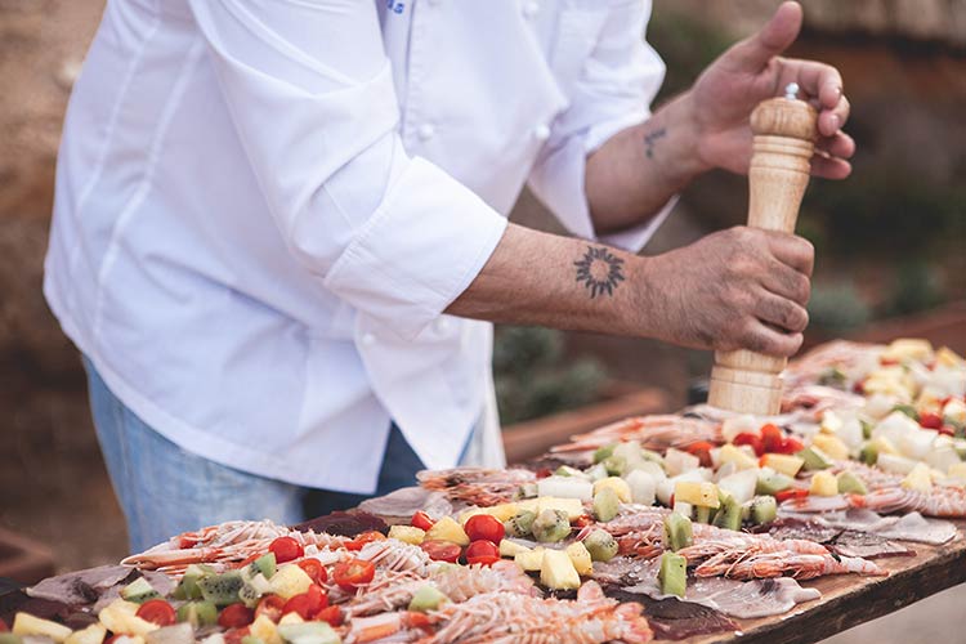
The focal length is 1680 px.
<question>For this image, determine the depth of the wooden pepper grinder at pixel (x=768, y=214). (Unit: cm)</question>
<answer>134.1</answer>
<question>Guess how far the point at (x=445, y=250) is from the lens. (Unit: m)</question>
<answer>1.276</answer>
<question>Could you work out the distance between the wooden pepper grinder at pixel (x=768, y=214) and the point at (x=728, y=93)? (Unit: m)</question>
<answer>0.216</answer>
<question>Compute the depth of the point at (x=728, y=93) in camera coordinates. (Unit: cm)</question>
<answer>152.0</answer>
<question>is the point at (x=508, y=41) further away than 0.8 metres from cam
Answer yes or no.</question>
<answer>Yes</answer>
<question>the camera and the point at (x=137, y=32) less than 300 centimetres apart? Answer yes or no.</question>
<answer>Yes</answer>
